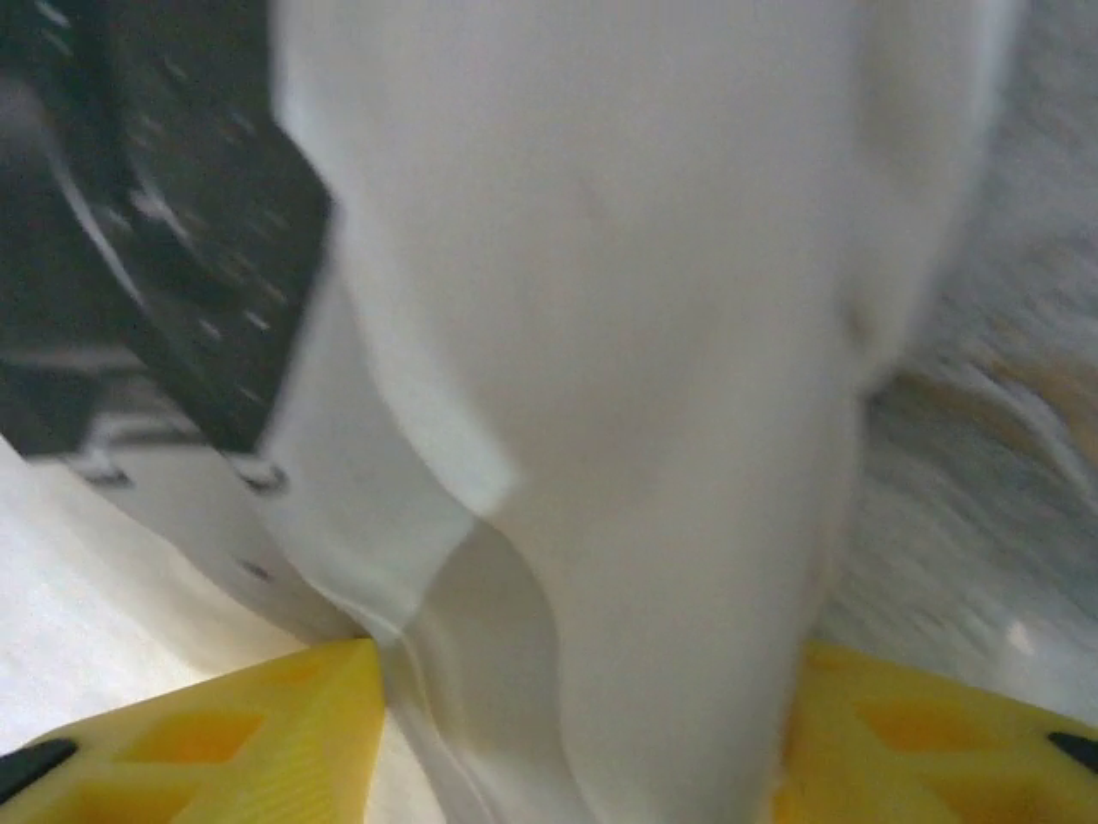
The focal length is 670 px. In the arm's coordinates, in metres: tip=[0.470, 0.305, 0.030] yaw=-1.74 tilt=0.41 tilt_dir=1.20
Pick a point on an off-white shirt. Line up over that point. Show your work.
Off-white shirt: pixel (652, 344)
Where the gripper would land: (558, 666)
Gap right in the picture ≈ 0.010 m
Gap up in the picture ≈ 0.046 m
Picture right, in the arm's axes = (cos(yaw), sin(yaw)) = (cos(-1.74), sin(-1.74)) = (-0.168, -0.986)
Picture up, in the arm's axes = (-sin(yaw), cos(yaw)) = (0.986, -0.168)
Move = gap right × picture right + gap up × picture up = 0.010 × (-0.168, -0.986) + 0.046 × (0.986, -0.168) = (0.044, -0.018) m
Target = tip + move = (0.470, 0.305) + (0.044, -0.018) = (0.514, 0.287) m
Length of the move = √(0.044² + (-0.018)²) = 0.048 m
Lined up before the move (within 0.02 m)? 0.048 ≥ 0.02, so no
